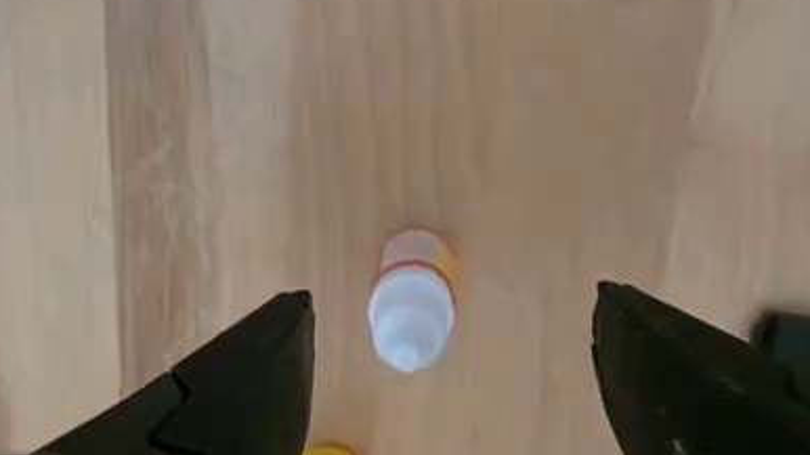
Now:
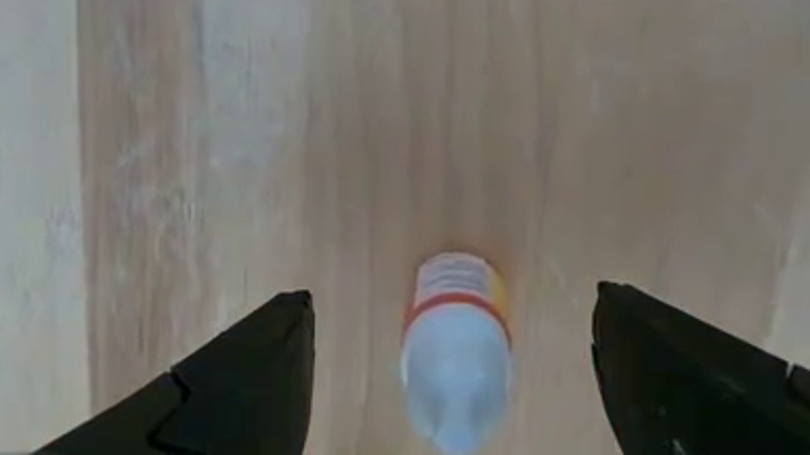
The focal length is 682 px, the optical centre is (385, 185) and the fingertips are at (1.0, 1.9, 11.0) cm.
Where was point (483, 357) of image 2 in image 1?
[430, 304]
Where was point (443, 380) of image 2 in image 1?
[401, 322]
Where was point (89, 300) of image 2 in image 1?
[118, 282]
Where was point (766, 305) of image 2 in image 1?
[661, 265]
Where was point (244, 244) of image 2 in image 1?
[244, 228]
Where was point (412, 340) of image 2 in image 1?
[377, 297]
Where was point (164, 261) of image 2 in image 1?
[180, 245]
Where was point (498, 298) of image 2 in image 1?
[446, 264]
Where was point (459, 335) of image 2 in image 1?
[414, 291]
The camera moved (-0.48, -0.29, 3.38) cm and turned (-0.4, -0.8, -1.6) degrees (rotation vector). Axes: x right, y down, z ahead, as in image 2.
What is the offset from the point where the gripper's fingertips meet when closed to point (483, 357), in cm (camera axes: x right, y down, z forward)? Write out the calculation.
In image 1: (430, 304)
Lens distortion: small
With the camera's turn undone = (430, 304) rotated by (0.4, 0.8, 1.6) degrees = (436, 301)
Parallax in y = 301 − 357 = -56 px
Pixels from centre = 301 − 185 = 116 px
Depth = (focal length × move down − pixels from centre × move ahead) / parallax = (682 × (-0.29) − 116 × 3.38) / (-56) = (-197.78 − 392.08) / (-56) = -589.86 / (-56) = 10.5 cm
Right of the camera = (x − centre x) × depth / focal length = (483 − 385) × 10.5 / 682 = 1.5 cm
Down from the camera = (y − centre y) × depth / focal length = (357 − 185) × 10.5 / 682 = 2.6 cm
From the fingertips = (right, down, depth) − fingertips = (1.5, 2.6, 10.5) − (1.0, 1.9, 11.0) = (0.5, 0.7, -0.5) cm
Between the fingers? yes
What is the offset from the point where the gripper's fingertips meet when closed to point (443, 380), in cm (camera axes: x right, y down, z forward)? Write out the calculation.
In image 1: (401, 322)
Lens distortion: small
With the camera's turn undone = (401, 322) rotated by (0.4, 0.8, 1.6) degrees = (407, 318)
Parallax in y = 318 − 380 = -62 px
Pixels from centre = 318 − 185 = 133 px
Depth = (focal length × move down − pixels from centre × move ahead) / parallax = (682 × (-0.29) − 133 × 3.38) / (-62) = (-197.78 − 449.54) / (-62) = -647.32 / (-62) = 10.4 cm
Right of the camera = (x − centre x) × depth / focal length = (443 − 385) × 10.4 / 682 = 0.9 cm
Down from the camera = (y − centre y) × depth / focal length = (380 − 185) × 10.4 / 682 = 3.0 cm
From the fingertips = (right, down, depth) − fingertips = (0.9, 3.0, 10.4) − (1.0, 1.9, 11.0) = (-0.1, 1.1, -0.6) cm
Between the fingers? yes
